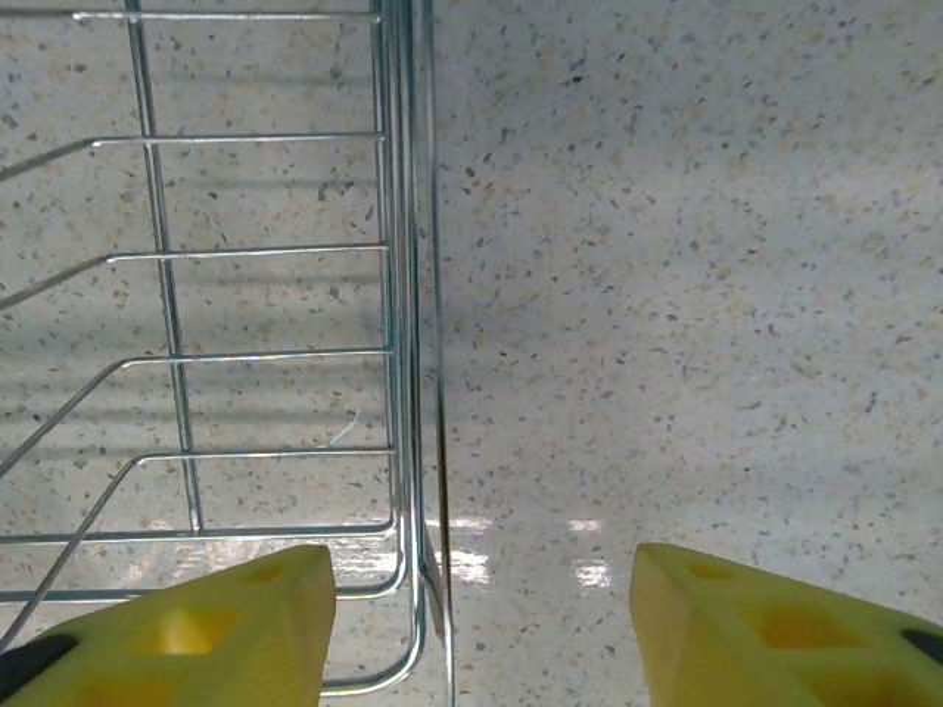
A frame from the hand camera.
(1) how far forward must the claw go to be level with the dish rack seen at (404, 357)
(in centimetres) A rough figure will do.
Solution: 11 cm
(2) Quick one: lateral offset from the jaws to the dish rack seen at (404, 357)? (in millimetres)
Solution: Left: 25 mm
